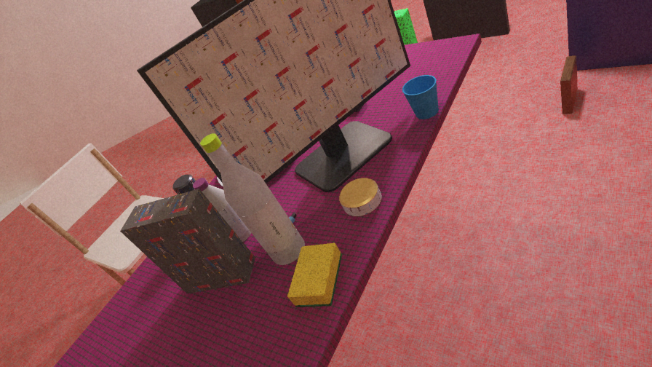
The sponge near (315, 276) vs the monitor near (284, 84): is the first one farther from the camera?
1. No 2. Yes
1
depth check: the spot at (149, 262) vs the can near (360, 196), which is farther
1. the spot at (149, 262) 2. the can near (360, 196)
1
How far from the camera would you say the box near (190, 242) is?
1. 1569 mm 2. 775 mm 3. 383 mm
2
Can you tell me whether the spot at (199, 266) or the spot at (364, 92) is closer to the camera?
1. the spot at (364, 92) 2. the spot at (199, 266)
2
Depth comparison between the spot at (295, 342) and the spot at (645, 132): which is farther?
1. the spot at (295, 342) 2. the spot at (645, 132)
2
